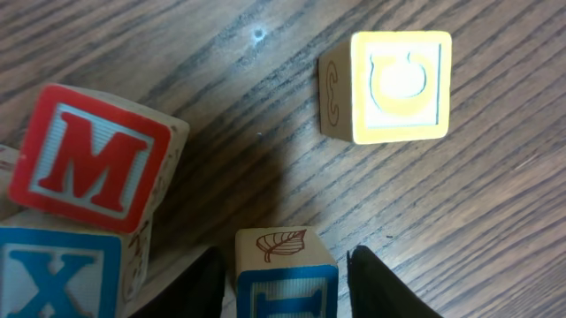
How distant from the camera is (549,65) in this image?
0.398 ft

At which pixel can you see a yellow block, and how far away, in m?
(399, 87), 0.080 m

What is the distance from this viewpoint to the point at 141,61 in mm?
97

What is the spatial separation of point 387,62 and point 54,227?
97mm

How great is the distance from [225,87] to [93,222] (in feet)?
0.190

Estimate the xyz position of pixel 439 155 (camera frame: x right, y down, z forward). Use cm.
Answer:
(6.5, -0.2, 11.9)

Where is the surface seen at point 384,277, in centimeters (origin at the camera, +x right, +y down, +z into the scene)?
(2.5, 2.9, 7.1)

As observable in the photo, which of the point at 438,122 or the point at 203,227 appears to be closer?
the point at 438,122

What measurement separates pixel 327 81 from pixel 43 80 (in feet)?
0.306

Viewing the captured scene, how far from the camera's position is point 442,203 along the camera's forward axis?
12.3 cm

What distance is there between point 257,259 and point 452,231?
0.091 meters

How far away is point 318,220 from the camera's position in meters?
0.115

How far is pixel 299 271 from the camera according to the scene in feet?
0.266

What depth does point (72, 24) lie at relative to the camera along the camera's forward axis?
9.2cm

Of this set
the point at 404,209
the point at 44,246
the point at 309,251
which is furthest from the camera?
the point at 404,209

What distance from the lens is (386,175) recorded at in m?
0.117

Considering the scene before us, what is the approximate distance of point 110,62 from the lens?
0.095 metres

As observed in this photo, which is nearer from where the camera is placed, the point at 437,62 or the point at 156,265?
the point at 437,62
